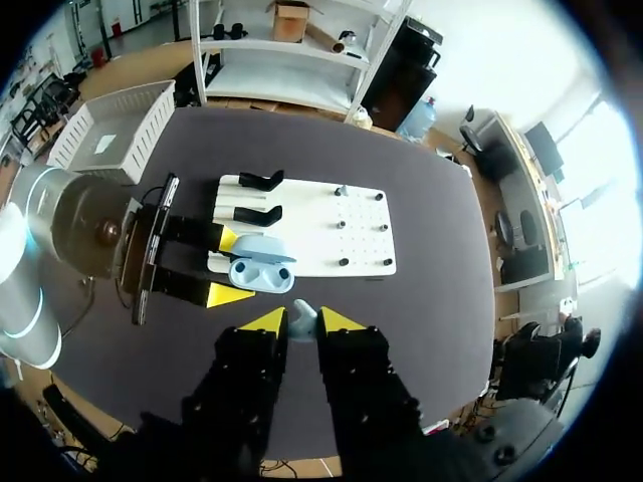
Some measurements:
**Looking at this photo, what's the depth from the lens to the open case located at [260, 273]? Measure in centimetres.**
I'd say 15.4 centimetres.

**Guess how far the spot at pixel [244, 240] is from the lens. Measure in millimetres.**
The camera is 144 millimetres from the spot at pixel [244, 240].

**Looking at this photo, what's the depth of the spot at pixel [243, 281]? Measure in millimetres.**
Estimated at 151 millimetres.

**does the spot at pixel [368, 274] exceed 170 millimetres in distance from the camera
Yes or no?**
yes

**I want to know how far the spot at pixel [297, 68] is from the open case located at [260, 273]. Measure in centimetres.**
Roughly 196.8 centimetres in a straight line.

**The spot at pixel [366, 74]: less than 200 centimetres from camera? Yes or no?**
yes

